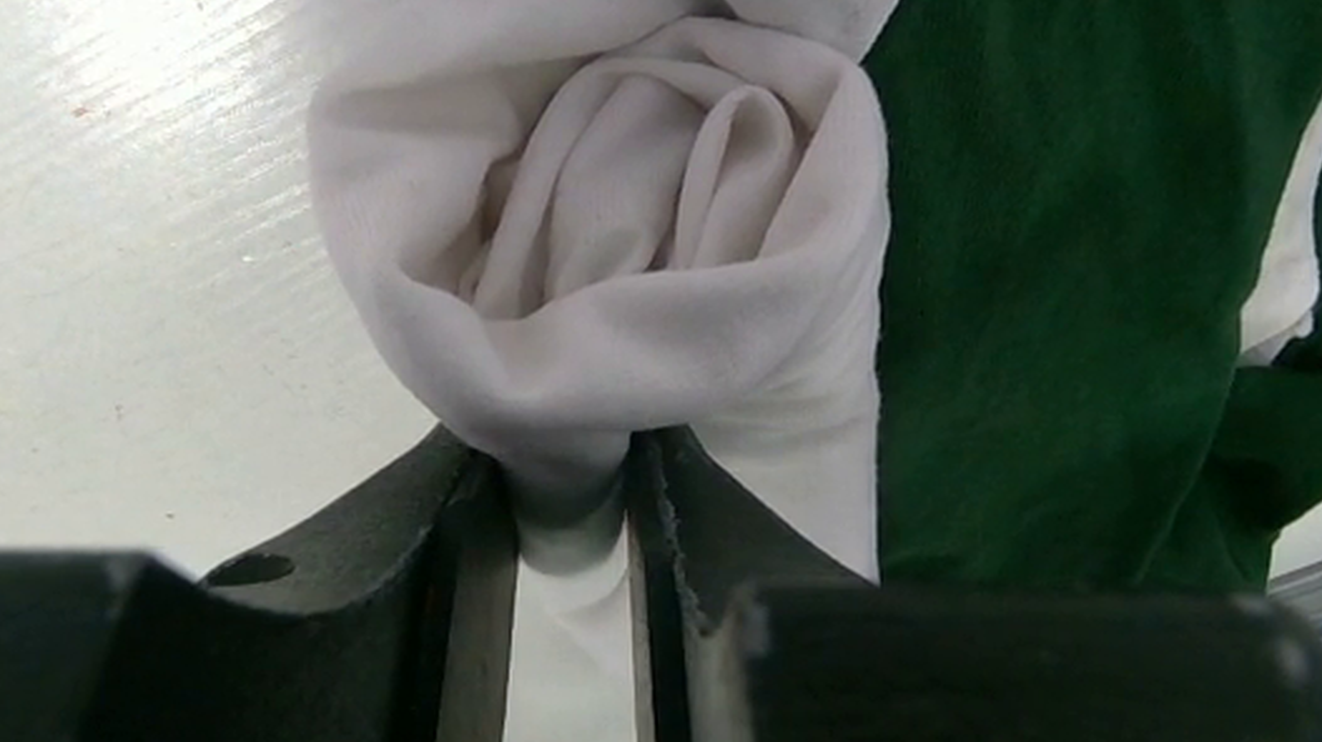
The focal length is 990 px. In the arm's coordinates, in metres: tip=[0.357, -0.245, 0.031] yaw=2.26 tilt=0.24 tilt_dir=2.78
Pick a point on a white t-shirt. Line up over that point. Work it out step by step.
White t-shirt: pixel (623, 234)
Where the gripper would land: (579, 391)
Gap right in the image ≈ 0.006 m
Gap up in the image ≈ 0.033 m
Image right, in the arm's axes = (cos(yaw), sin(yaw)) = (cos(2.26), sin(2.26)) = (-0.636, 0.772)
Image up, in the arm's axes = (-sin(yaw), cos(yaw)) = (-0.772, -0.636)
Move = gap right · image right + gap up · image up = 0.006 · (-0.636, 0.772) + 0.033 · (-0.772, -0.636) = (-0.029, -0.016) m
Target = tip + move = (0.357, -0.245) + (-0.029, -0.016) = (0.328, -0.261) m
Length of the move = √((-0.029)² + (-0.016)²) = 0.033 m
Lined up already (within 0.02 m)? 0.033 ≥ 0.02, so no
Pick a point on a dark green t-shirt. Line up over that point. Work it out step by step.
Dark green t-shirt: pixel (1125, 94)
Where the gripper would land: (579, 391)
Gap right in the image ≈ 0.085 m
Gap up in the image ≈ 0.036 m
Image right, in the arm's axes = (cos(yaw), sin(yaw)) = (cos(2.26), sin(2.26)) = (-0.636, 0.772)
Image up, in the arm's axes = (-sin(yaw), cos(yaw)) = (-0.772, -0.636)
Move = gap right · image right + gap up · image up = 0.085 · (-0.636, 0.772) + 0.036 · (-0.772, -0.636) = (-0.082, 0.043) m
Target = tip + move = (0.357, -0.245) + (-0.082, 0.043) = (0.275, -0.202) m
Length of the move = √((-0.082)² + 0.043²) = 0.093 m
Lined up already (within 0.02 m)? 0.093 ≥ 0.02, so no
